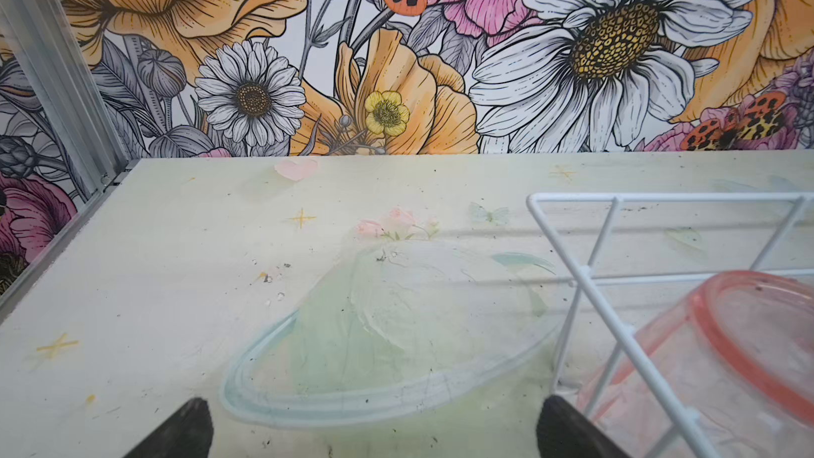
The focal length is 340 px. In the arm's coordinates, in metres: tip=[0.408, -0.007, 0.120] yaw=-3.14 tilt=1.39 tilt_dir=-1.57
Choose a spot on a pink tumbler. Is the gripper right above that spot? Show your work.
Pink tumbler: at (756, 351)
Where the gripper would land: below the image
Error right in the image ~ 0.125 m
Error up in the image ~ 0.019 m
Image right, in the arm's axes = (cos(yaw), sin(yaw)) = (cos(-3.14), sin(-3.14)) = (-1.000, -0.002)
Image up, in the arm's axes = (-sin(yaw), cos(yaw)) = (0.002, -1.000)
Move = error right * image right + error up * image up = 0.125 * (-1.000, -0.002) + 0.019 * (0.002, -1.000) = (-0.125, -0.019) m
New position = tip + move = (0.408, -0.007) + (-0.125, -0.019) = (0.283, -0.026) m
Distance to move = sqrt((-0.125)**2 + (-0.019)**2) = 0.126 m
Lined up (within 0.02 m)? 0.126 >= 0.02, so no
